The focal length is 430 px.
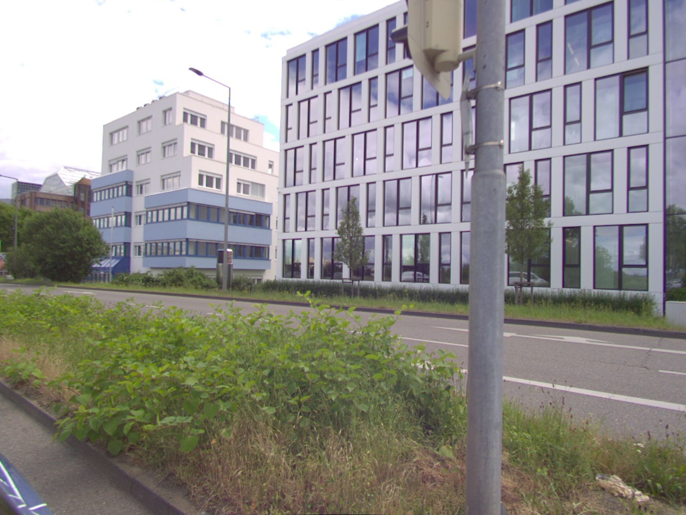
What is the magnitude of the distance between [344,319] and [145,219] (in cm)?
4369

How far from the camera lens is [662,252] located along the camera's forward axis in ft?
61.9

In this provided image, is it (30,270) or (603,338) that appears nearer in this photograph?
(603,338)

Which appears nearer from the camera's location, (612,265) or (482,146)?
(482,146)

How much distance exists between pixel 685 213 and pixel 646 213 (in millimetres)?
1845

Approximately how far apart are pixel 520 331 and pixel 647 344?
92.8 inches

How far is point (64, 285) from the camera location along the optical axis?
3229 centimetres

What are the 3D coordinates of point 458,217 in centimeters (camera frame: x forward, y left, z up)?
(2480, -673, 224)

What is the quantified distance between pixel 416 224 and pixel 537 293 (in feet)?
26.6

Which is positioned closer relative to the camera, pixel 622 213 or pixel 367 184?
pixel 622 213

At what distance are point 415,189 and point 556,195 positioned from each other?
8079 millimetres

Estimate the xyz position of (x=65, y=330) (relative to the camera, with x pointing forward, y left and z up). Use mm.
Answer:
(7361, 4779, -1218)

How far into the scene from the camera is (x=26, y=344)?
6316 mm

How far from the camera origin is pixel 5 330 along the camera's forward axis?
732 centimetres

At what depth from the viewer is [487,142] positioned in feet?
7.65

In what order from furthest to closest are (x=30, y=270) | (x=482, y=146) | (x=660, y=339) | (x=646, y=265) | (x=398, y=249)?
(x=30, y=270) → (x=398, y=249) → (x=646, y=265) → (x=660, y=339) → (x=482, y=146)

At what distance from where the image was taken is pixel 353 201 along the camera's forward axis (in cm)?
2435

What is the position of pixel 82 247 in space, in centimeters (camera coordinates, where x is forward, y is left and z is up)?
(3305, 2013, 72)

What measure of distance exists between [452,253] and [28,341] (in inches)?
851

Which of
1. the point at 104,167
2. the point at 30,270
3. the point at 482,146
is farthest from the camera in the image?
the point at 104,167

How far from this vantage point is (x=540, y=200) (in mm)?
17910

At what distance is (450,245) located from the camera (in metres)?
24.9

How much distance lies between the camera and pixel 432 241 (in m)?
25.8
